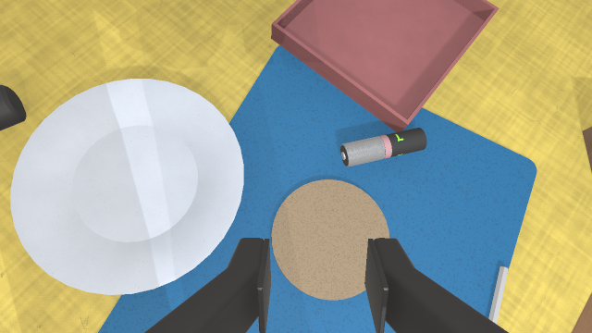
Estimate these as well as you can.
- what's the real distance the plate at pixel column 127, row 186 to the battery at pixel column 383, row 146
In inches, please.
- 7.6 inches
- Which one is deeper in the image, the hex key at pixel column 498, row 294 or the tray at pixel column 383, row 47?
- the tray
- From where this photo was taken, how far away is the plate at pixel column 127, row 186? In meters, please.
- 0.273 meters
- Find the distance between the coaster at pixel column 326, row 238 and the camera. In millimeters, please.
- 273 millimeters
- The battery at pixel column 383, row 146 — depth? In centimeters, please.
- 28.4 centimeters
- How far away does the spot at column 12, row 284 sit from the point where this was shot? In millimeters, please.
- 253 millimeters
